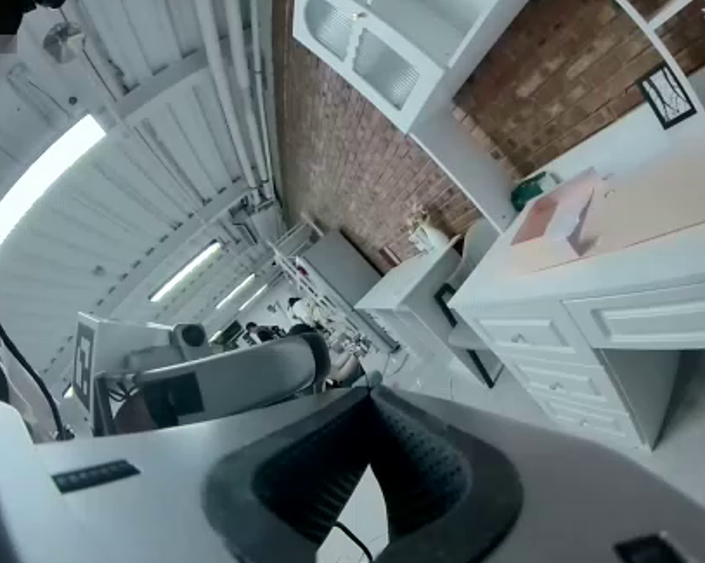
Compared with the point at 581,213, is the surface at 402,71 closer to the camera?
No
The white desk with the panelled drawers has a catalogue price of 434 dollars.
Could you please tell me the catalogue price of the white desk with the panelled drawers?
Its catalogue price is 434 dollars.
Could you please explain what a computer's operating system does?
An operating system manages a computer's hardware and lets other programs run on it.
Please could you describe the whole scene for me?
The camera is tilted, so the room appears at an angle, with white desks and a glass-fronted cabinet against a reddish-brown brick-patterned wall on the right. On the left, long bright lights and pipes run along a pale ceiling, and some people can be seen in the distance. Grey and black equipment fills the foreground.
From this vantage point, how far off is the surface at 290,61? Measure in m.
Roughly 1.45 meters
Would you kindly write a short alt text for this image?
Tilted view of a white desk and cabinet by a brick-patterned wall, seen past a dark gripper.
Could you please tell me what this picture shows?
It shows a tilted, wide-angle view of an indoor workspace with white furniture, a brick-patterned wall and a pale ceiling with strip lights, with dark gripper parts in the foreground.
Of the surface at 548,187 and the surface at 335,229, which has the smaller depth?
The surface at 548,187
